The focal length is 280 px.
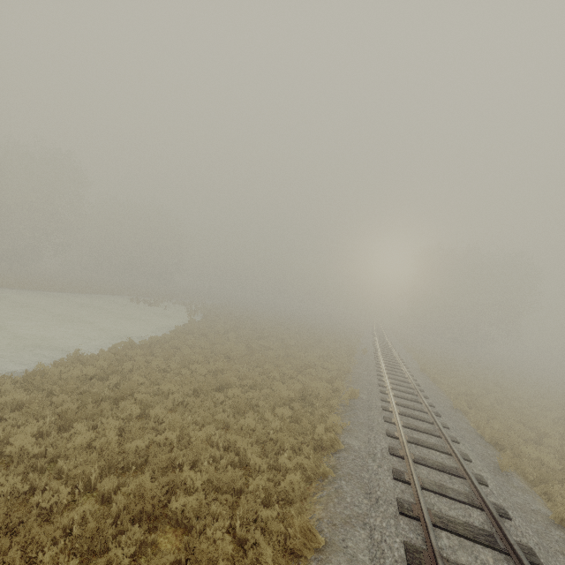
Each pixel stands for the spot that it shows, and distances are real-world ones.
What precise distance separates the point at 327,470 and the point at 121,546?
459 centimetres

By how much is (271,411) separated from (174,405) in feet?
11.3

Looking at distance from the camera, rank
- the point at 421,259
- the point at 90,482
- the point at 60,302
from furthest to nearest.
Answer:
the point at 421,259, the point at 60,302, the point at 90,482

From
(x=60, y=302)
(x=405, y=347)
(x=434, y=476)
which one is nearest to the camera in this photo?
(x=434, y=476)

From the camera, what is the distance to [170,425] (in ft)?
26.2

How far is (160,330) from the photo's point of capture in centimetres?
2256

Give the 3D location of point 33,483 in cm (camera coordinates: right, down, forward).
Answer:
(-486, 392, 551)

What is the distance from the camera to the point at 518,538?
5.81 meters

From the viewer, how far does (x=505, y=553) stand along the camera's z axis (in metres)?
5.31

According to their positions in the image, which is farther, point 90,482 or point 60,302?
point 60,302

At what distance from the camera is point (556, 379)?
32.3 meters

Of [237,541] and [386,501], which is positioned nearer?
[237,541]

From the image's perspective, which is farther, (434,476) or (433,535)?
(434,476)

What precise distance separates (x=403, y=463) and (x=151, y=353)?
40.2 ft

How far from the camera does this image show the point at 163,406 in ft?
30.2

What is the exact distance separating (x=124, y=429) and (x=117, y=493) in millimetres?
2171

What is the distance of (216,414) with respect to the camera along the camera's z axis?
9578mm

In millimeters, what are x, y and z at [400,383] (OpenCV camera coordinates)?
(6844, 5870, 16406)

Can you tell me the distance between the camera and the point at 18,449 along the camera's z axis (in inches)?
237

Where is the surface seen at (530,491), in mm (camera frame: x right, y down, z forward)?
(7095, 5982, 8094)
